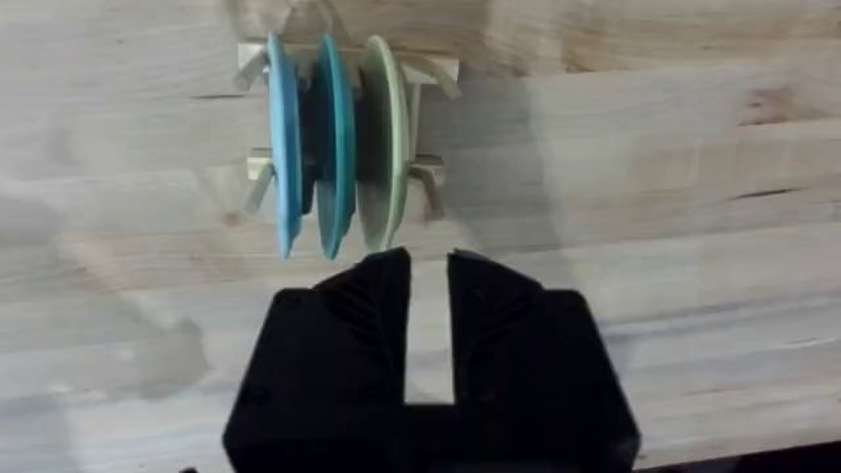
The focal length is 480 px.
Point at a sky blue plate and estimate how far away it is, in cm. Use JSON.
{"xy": [284, 122], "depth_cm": 19.2}
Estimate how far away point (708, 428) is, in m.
0.524
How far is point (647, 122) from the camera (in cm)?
33.5
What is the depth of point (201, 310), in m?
0.367
